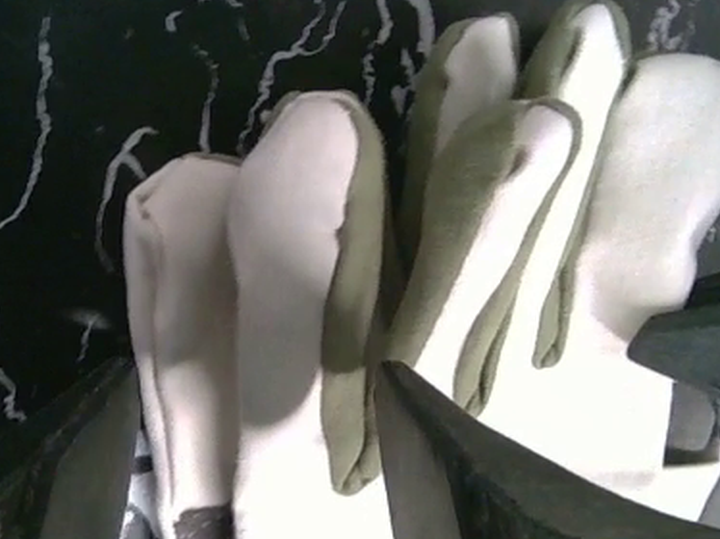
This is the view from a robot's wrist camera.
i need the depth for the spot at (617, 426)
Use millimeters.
209mm
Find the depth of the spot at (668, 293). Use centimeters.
19cm
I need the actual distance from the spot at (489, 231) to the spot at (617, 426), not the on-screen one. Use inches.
4in
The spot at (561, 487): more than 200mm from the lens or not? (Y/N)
N
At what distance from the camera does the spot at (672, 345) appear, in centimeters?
19cm
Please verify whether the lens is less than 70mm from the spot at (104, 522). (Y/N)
N
